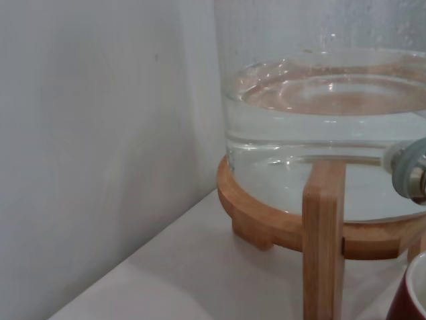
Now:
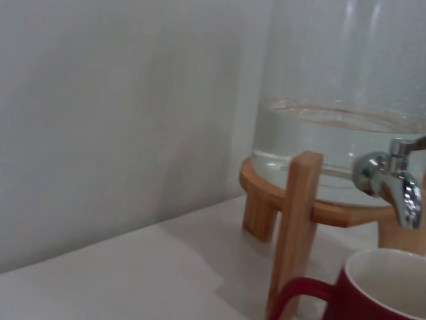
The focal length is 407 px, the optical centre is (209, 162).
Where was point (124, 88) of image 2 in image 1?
[17, 106]
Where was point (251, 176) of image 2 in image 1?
[236, 196]
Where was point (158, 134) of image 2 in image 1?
[92, 150]
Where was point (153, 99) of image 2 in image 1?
[69, 107]
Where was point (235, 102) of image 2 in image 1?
[184, 74]
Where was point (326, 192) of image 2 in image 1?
[353, 206]
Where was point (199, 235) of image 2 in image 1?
[181, 262]
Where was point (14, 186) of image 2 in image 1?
out of view
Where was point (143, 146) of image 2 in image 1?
[75, 173]
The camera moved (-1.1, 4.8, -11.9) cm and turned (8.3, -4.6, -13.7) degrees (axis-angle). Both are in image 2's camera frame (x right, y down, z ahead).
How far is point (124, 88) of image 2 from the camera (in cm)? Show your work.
Match in image 1: (17, 106)
Lens distortion: small
Corrected for the turn = (17, 106) rotated by (-8.3, 4.6, 13.7) degrees = (69, 128)
Parallax in x = 69 − 124 = -55 px
Pixels from centre = 69 − 209 = -140 px
Depth = (focal length × move right − pixels from centre × move ahead) ÷ parallax = (407 × (-1.1) − (-140) × (-11.9)) ÷ (-55) = (-447.7 − 1666) ÷ (-55) = -2113.7 ÷ (-55) = 38.4 cm
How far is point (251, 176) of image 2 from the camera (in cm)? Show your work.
Match in image 1: (236, 196)
Lens distortion: small
Corrected for the turn = (236, 196) rotated by (-8.3, 4.6, 13.7) degrees = (254, 266)
Parallax in y = 266 − 176 = 90 px
Pixels from centre = 266 − 162 = 104 px
Depth = (focal length × move down − pixels from centre × move ahead) ÷ parallax = (407 × 4.8 − 104 × (-11.9)) ÷ 90 = (1953.6 − (-1237.6)) ÷ 90 = 3191.2 ÷ 90 = 35.5 cm
